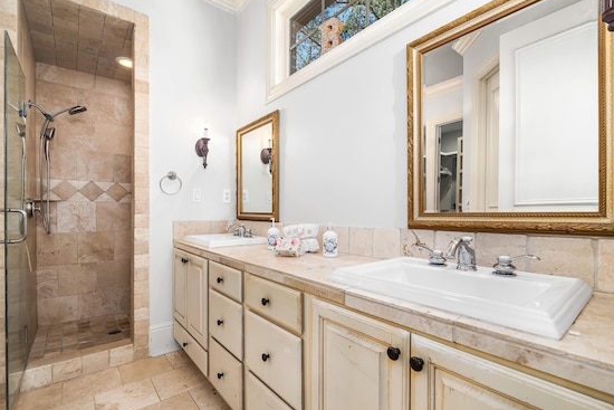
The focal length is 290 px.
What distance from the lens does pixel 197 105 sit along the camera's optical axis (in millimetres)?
2491

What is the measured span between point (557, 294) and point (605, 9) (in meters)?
0.73

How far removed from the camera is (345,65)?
1.71 m

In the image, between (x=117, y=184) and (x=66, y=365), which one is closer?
(x=66, y=365)

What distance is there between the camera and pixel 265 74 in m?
2.37

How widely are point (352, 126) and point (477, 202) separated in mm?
774

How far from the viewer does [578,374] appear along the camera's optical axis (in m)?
0.47

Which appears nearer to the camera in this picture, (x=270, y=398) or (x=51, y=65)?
(x=270, y=398)

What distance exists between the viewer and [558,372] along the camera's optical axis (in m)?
0.49

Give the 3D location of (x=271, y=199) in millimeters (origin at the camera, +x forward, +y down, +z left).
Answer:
(2232, -39, 272)

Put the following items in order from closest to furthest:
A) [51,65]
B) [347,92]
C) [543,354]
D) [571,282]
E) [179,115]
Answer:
1. [543,354]
2. [571,282]
3. [347,92]
4. [179,115]
5. [51,65]

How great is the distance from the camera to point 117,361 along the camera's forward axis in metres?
2.05

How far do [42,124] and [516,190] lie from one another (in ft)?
12.4

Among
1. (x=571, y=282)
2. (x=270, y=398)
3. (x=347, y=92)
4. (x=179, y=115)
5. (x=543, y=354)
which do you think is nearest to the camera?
(x=543, y=354)

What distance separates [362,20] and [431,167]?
1.11 meters

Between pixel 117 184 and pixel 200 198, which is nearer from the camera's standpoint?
pixel 200 198

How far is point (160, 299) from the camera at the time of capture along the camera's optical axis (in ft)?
7.35

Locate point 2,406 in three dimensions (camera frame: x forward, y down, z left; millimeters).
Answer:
(1620, 1160, 1755)

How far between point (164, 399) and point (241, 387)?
0.71 metres

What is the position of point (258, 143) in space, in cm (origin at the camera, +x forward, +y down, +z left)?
(238, -49, 40)

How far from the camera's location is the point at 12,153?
5.25 ft

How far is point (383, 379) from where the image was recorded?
76cm

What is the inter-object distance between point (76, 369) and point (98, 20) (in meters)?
2.48
